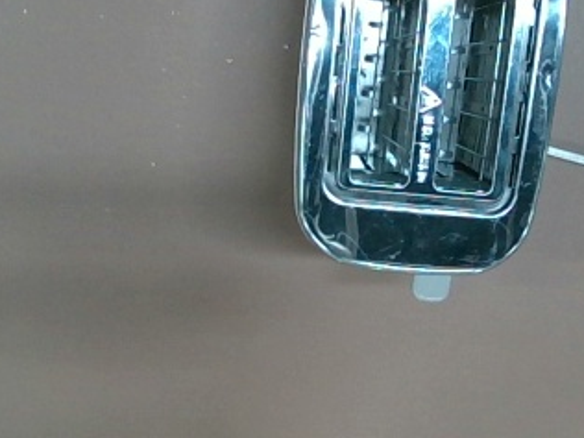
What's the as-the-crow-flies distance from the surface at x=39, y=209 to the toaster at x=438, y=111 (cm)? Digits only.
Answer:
36.8
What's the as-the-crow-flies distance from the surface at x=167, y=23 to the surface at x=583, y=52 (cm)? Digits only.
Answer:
34.9
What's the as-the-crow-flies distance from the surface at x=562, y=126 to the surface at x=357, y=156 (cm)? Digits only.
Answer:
25.5
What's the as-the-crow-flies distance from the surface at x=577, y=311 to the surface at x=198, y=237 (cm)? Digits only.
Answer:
34.6
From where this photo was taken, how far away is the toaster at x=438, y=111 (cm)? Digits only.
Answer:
42.7
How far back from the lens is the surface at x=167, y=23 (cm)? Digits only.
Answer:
59.0
